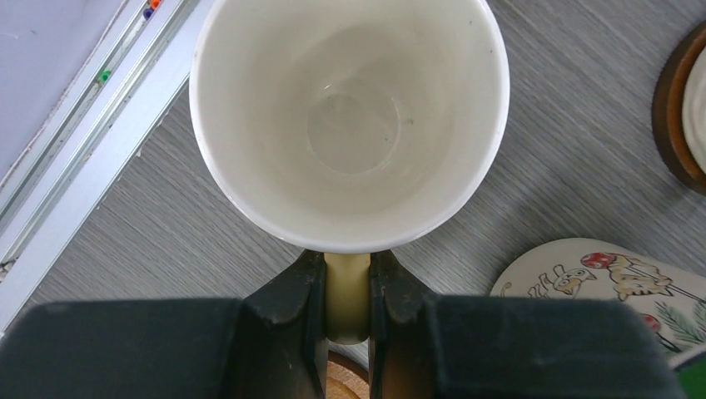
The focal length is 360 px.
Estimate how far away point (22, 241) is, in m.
0.250
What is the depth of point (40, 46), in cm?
22.1
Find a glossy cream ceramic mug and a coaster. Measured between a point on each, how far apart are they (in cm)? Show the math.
Glossy cream ceramic mug: pixel (349, 91), depth ≈ 17.5 cm
Coaster: pixel (574, 268), depth ≈ 16.5 cm
Gap in the image plane ≈ 13.4 cm
Depth gap = 17.5 − 16.5 = 1.0 cm
Straight-line distance = √(gap in the image plane² + depth gap²) = √(13.4² + 1.0²) = 13.4 cm
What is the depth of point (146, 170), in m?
0.218
